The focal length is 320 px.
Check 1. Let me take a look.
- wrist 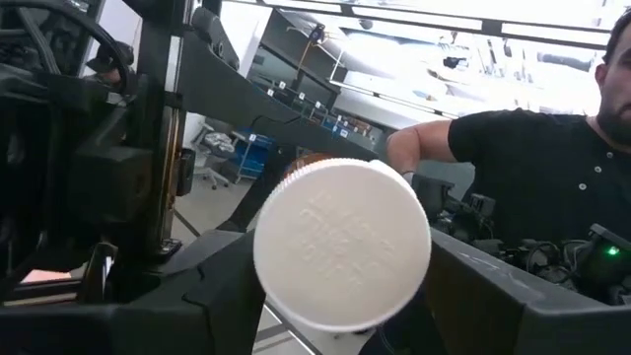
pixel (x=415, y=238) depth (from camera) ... 4 inches
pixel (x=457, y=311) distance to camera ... 3 inches
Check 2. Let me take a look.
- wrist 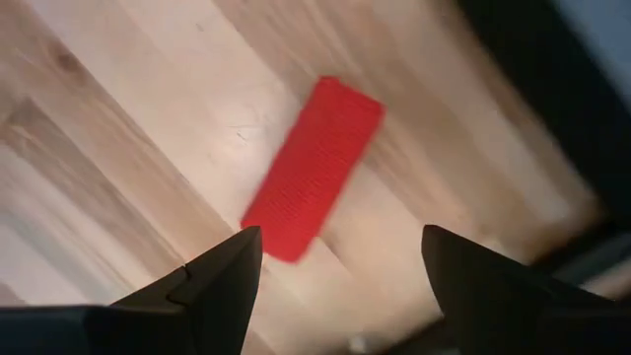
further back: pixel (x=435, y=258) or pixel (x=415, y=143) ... pixel (x=415, y=143)
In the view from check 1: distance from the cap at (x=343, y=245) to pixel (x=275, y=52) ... 200 inches
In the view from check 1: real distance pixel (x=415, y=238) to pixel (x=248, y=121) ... 3 inches
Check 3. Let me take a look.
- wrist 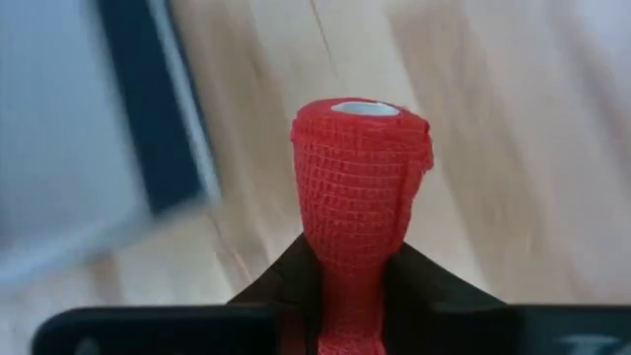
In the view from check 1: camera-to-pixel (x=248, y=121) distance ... 5 inches
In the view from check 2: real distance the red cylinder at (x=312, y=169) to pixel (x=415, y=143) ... 3 inches
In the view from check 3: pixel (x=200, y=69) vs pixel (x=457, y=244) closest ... pixel (x=457, y=244)
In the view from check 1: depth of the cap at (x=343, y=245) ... 4 inches
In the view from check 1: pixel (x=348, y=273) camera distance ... 4 inches
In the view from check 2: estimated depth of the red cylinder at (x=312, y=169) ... 7 inches
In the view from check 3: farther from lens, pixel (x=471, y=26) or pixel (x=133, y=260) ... pixel (x=133, y=260)
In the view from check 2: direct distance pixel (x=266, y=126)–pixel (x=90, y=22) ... 5 inches
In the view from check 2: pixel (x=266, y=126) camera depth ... 8 inches
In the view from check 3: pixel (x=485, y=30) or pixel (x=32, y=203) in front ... pixel (x=485, y=30)
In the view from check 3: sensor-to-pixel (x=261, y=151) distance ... 9 inches
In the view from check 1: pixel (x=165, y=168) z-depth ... 5 inches
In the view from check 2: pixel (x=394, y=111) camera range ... 8 inches
